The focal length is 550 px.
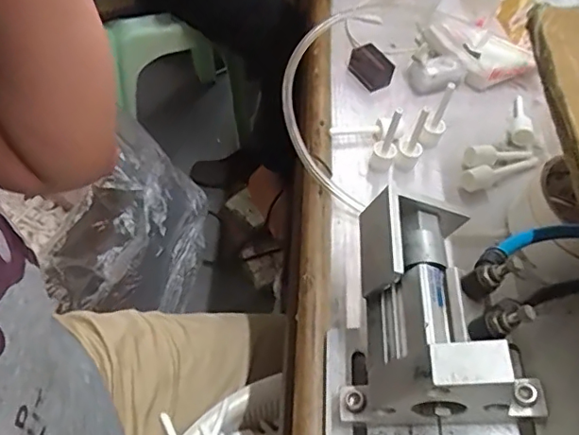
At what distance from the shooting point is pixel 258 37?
1.045 metres

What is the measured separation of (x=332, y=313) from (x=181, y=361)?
0.198m

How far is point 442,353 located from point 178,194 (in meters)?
0.610

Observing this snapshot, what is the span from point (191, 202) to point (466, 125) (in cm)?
43.4

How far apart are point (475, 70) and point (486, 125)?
53mm

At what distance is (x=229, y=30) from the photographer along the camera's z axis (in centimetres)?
108.4

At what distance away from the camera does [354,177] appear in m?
0.462

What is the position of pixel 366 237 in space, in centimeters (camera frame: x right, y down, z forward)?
(4.8, 1.3, 33.5)

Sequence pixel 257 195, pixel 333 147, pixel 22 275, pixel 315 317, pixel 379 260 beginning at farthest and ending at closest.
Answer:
pixel 257 195 > pixel 333 147 > pixel 315 317 > pixel 379 260 > pixel 22 275

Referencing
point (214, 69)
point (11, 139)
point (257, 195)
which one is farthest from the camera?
point (214, 69)

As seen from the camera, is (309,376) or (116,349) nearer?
(309,376)

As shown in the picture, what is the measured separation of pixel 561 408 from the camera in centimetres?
29.7

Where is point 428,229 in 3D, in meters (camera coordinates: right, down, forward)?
(0.084, 0.007, 0.331)

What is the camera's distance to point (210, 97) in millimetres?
1496

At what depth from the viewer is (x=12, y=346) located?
0.230 metres

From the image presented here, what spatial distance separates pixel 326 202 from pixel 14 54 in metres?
0.253

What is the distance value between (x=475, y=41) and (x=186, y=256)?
49.5cm

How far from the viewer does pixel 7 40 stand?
0.225 metres

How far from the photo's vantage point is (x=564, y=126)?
0.303 metres

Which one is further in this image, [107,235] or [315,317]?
[107,235]

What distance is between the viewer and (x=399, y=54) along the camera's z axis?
0.533 m

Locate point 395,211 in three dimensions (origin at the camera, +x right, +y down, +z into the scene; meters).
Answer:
(0.062, -0.004, 0.317)
